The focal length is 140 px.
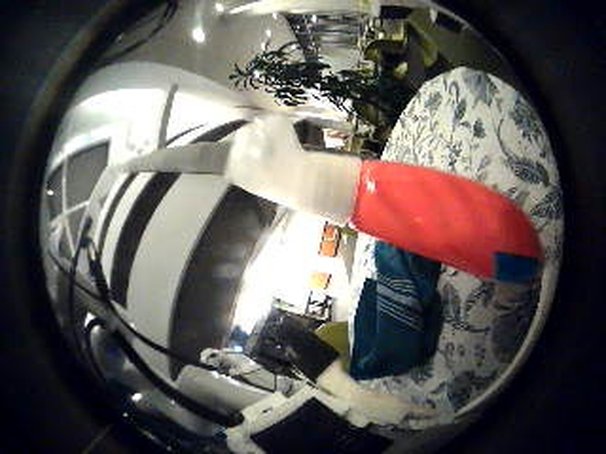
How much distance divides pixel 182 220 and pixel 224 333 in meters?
2.863

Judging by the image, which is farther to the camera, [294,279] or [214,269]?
[294,279]

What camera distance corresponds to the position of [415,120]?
0.978 ft

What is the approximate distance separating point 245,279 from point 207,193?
7.402ft

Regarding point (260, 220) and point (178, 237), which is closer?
point (178, 237)

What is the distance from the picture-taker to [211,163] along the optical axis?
215.2cm

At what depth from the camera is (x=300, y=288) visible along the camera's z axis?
4.875 meters

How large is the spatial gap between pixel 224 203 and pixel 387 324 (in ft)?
7.666

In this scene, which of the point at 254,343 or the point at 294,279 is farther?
the point at 294,279

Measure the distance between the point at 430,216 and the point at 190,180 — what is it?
124.55 inches

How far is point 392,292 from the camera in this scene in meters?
0.212

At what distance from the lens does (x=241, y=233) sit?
8.943 ft

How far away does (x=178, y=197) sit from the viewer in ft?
6.678

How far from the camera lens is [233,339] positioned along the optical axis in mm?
3262

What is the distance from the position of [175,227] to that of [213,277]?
1.022 meters

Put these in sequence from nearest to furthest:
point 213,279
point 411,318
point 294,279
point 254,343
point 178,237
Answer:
point 411,318 → point 178,237 → point 213,279 → point 254,343 → point 294,279

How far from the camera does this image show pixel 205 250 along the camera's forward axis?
186.4 cm

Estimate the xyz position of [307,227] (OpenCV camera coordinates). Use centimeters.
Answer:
(29.9, 17.0, 625.7)

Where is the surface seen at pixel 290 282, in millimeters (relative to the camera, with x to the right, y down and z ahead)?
(-366, 2117, 4945)

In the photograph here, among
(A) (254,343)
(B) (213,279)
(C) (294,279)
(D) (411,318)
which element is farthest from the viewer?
(C) (294,279)

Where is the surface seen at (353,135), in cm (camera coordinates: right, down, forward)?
(104.1, -177.2, 248.1)

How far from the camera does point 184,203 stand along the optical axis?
1971 millimetres

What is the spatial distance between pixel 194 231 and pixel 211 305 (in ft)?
4.821
